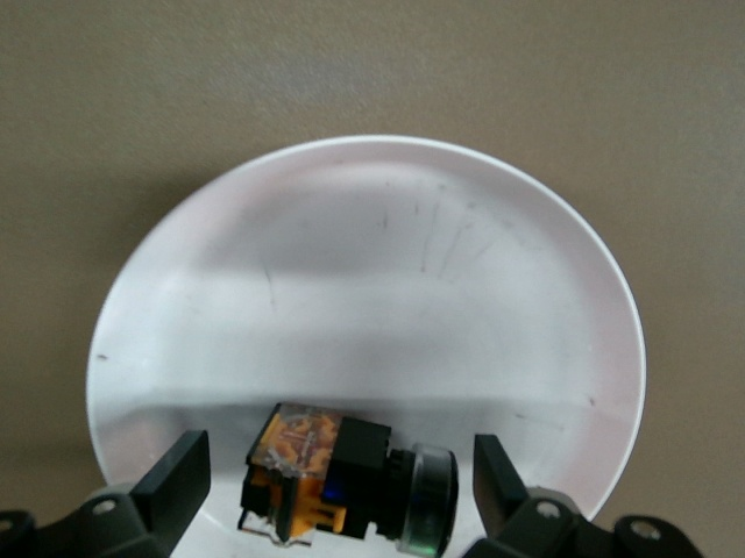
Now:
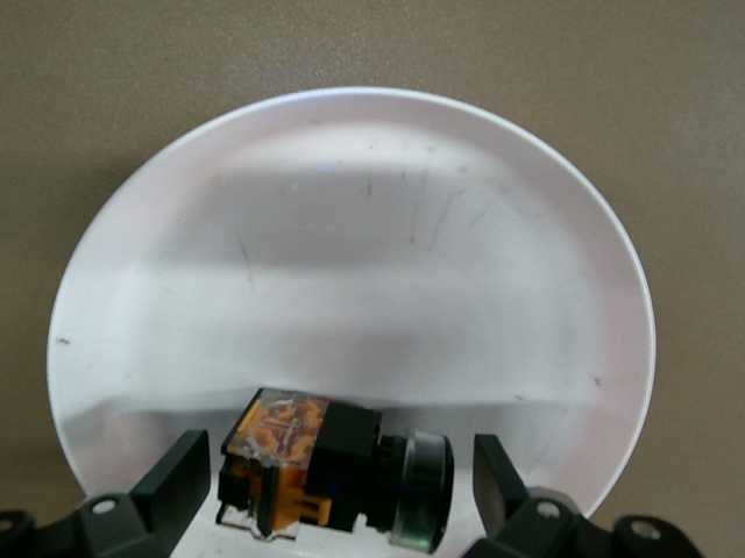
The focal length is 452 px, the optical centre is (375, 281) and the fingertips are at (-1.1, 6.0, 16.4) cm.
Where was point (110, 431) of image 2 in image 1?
[137, 434]
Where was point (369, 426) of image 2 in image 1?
[380, 440]
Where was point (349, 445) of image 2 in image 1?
[361, 458]
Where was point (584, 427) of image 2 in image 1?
[582, 434]
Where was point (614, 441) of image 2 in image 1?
[609, 448]
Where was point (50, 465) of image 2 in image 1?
[83, 461]
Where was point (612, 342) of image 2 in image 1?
[606, 361]
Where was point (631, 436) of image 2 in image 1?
[625, 444]
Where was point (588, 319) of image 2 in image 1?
[584, 340]
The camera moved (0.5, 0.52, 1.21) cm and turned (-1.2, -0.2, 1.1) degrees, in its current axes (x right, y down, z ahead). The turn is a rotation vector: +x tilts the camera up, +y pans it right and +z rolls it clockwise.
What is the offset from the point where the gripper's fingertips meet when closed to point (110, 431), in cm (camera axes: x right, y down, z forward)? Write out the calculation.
Same point in image 1: (137, 434)
Lens distortion: small
Corrected for the turn = (137, 434) rotated by (1.2, 0.2, -1.1) degrees = (144, 428)
Parallax in x = 144 - 110 = 34 px
Pixels from centre = 144 - 375 = -231 px
Depth = (focal length × move right - pixels from centre × move ahead) / parallax = (452 × 0.5 - (-231) × 1.21) / 34 = (226 - (-279.51)) / 34 = 505.51 / 34 = 14.9 cm
Right of the camera ≈ -8.9 cm
Down from the camera ≈ 5.0 cm
From the fingertips = (right, down, depth) - fingertips = (-8.9, 5.0, 14.9) - (-1.1, 6.0, 16.4) = (-7.8, -1.0, -1.5) cm
Between the fingers? no
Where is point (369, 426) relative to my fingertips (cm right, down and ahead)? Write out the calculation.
Same point in image 1: (380, 440)
Lens distortion: small
Corrected for the turn = (380, 440) rotated by (1.2, 0.2, -1.1) degrees = (384, 429)
Parallax in x = 384 - 369 = 15 px
Pixels from centre = 384 - 375 = 9 px
Depth = (focal length × move right - pixels from centre × move ahead) / parallax = (452 × 0.5 - 9 × 1.21) / 15 = (226 - 10.89) / 15 = 215.11 / 15 = 14.3 cm
Right of the camera = (x - centre x) × depth / focal length = (369 - 375) × 14.3 / 452 = -0.2 cm
Down from the camera = (y - centre y) × depth / focal length = (426 - 281) × 14.3 / 452 = 4.6 cm
From the fingertips = (right, down, depth) - fingertips = (-0.2, 4.6, 14.3) - (-1.1, 6.0, 16.4) = (0.9, -1.4, -2.1) cm
Between the fingers? maybe
